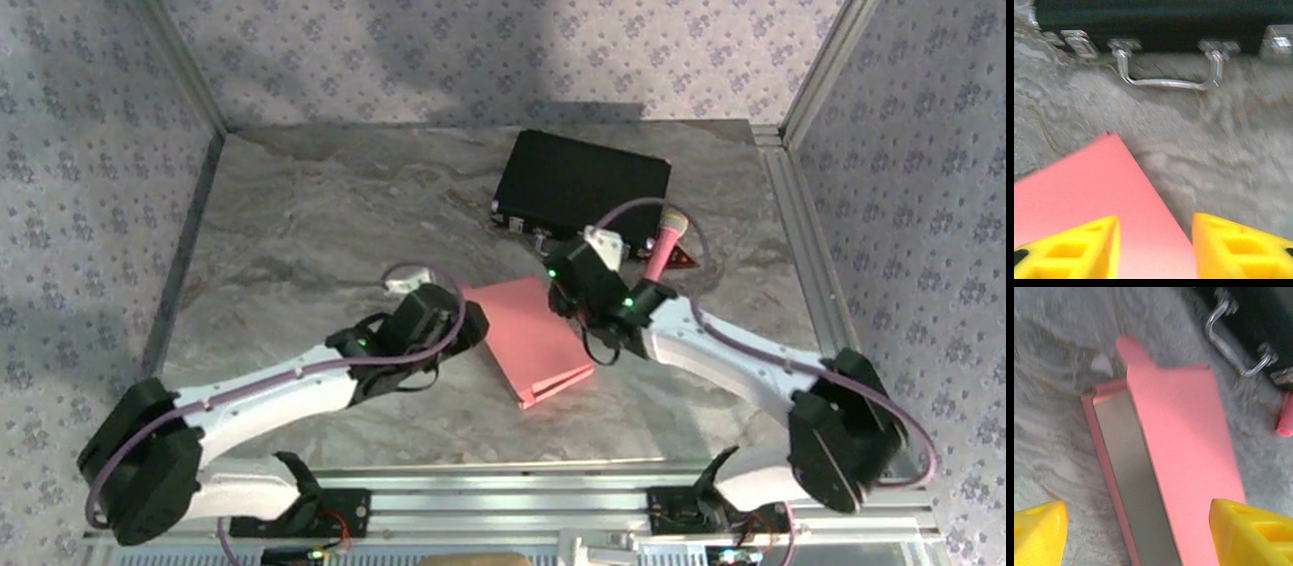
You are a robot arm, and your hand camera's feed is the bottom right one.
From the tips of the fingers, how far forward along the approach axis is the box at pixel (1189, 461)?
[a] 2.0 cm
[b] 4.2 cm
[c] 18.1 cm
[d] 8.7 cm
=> [d]
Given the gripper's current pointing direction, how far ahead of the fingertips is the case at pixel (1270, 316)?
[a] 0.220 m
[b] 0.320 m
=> [a]
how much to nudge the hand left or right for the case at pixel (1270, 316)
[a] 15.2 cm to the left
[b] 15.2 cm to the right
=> [b]
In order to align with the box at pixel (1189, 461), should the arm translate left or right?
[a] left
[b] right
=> [b]
